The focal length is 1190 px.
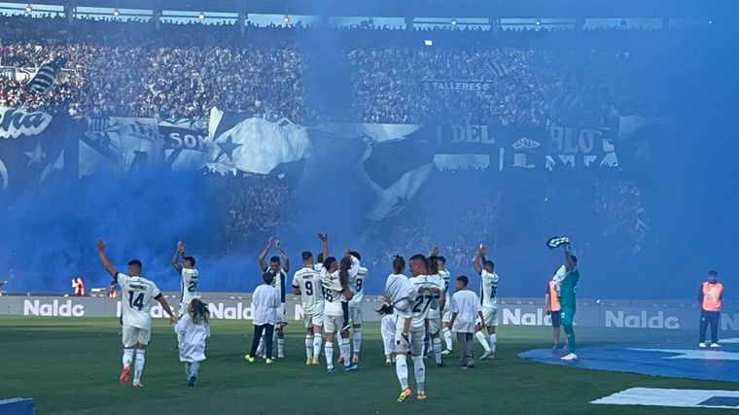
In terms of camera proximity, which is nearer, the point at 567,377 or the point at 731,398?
the point at 731,398

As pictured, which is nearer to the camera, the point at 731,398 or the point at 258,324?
the point at 731,398

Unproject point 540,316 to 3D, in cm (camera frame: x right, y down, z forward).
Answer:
(618, 395, 4297)

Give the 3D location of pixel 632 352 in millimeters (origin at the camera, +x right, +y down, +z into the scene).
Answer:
(6200, 3415, 27953)

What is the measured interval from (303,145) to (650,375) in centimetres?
3488

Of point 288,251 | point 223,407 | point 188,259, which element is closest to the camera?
point 223,407

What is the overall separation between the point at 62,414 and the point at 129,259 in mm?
36240

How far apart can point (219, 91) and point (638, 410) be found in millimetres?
46166

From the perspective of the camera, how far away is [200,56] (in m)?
62.4

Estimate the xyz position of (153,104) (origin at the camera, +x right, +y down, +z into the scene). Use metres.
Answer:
(-10.78, -5.14, 59.09)

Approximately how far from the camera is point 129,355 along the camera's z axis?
1956 centimetres

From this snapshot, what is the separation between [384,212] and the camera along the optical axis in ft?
175

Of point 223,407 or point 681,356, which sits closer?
point 223,407

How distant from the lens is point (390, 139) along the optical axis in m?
55.3

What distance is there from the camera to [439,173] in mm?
54531

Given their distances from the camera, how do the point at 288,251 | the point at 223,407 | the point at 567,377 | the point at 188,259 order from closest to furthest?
the point at 223,407, the point at 567,377, the point at 188,259, the point at 288,251

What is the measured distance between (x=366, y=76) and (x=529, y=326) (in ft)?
73.5

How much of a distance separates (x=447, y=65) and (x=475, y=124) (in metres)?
5.91

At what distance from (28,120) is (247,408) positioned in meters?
42.1

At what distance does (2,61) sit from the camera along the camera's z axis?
60656mm

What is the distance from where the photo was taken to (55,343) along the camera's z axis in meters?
29.7

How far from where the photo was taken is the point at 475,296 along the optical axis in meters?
24.0

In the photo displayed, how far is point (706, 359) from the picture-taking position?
2623cm
